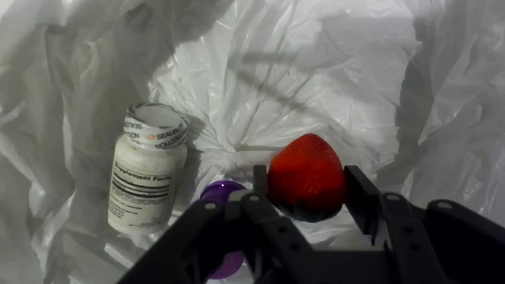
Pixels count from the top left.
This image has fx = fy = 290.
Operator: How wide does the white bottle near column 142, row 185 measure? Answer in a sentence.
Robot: The estimated width of the white bottle near column 142, row 185 is 4 cm.
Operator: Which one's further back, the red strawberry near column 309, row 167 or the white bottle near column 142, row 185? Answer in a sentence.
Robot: From the camera's viewpoint, the farther of the red strawberry near column 309, row 167 and the white bottle near column 142, row 185 is the white bottle.
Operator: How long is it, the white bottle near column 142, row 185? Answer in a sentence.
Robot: Tip to tip, the white bottle near column 142, row 185 measures about 9 cm.
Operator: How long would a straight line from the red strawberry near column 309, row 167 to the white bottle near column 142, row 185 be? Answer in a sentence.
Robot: A string stretched from the red strawberry near column 309, row 167 to the white bottle near column 142, row 185 would measure 10 cm.
